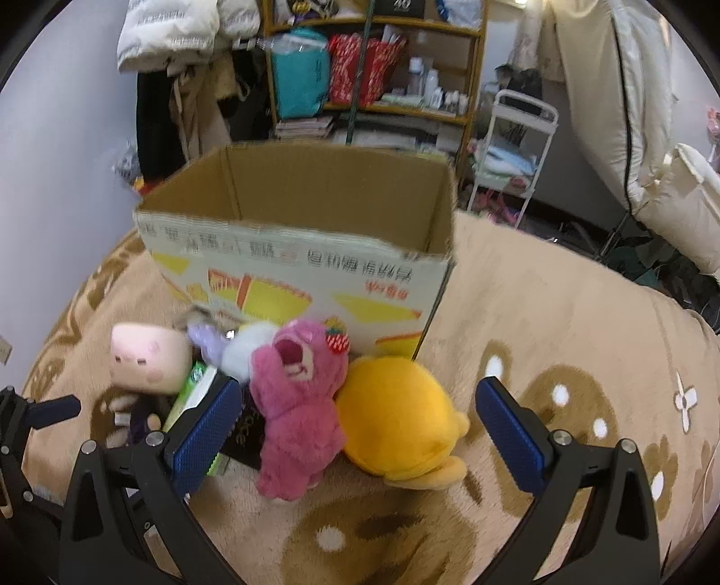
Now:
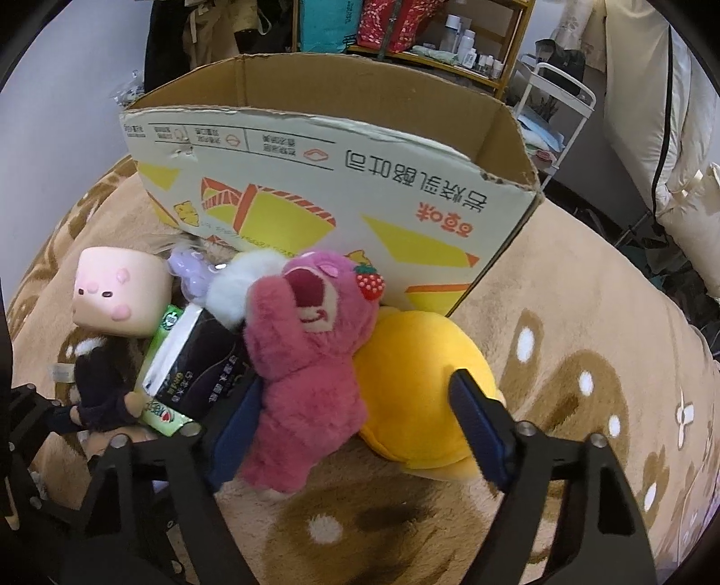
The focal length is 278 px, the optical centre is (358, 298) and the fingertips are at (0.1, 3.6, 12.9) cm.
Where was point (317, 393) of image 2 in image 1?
[303, 424]
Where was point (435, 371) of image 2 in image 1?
[401, 404]
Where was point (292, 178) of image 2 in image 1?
[275, 271]
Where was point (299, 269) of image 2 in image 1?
[283, 339]
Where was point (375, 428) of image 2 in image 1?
[358, 450]
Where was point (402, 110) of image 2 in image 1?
[362, 189]
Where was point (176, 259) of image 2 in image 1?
[194, 332]
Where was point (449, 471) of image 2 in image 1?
[425, 481]
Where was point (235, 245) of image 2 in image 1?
[239, 317]
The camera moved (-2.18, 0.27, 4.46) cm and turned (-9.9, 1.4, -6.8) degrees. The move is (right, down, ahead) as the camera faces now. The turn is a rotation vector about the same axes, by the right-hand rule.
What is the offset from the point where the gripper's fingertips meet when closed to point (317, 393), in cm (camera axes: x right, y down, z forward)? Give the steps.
In image 1: (303, 424)
Lens distortion: too large to triangulate
Depth by eye ~ 10.1 cm
Right of the camera ~ -1.6 cm
Down from the camera ~ 3.6 cm
From the fingertips = (right, down, depth) - fingertips = (-1.6, 3.6, 10.1) - (0.1, 3.6, 12.9) = (-1.7, 0.0, -2.8) cm
Between the fingers? maybe
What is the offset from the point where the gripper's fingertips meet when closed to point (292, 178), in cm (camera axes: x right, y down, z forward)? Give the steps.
In image 1: (275, 271)
Lens distortion: too large to triangulate
Depth by eye ~ 11.6 cm
Right of the camera ~ -3.0 cm
Down from the camera ~ -5.5 cm
From the fingertips = (right, down, depth) - fingertips = (-3.0, -5.5, 11.6) - (0.1, 3.6, 12.9) = (-3.1, -9.1, -1.3) cm
Between the fingers? no
